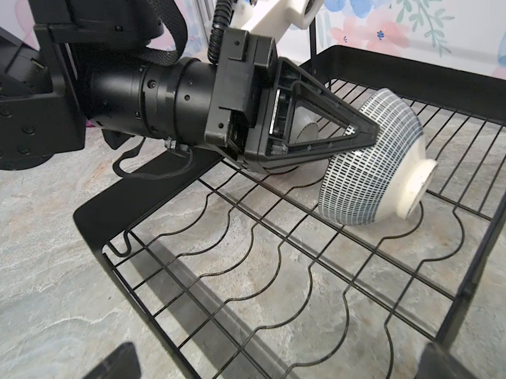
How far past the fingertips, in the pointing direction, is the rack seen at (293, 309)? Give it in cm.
12.4

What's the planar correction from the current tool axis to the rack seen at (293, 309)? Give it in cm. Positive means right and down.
[0.8, 11.2]

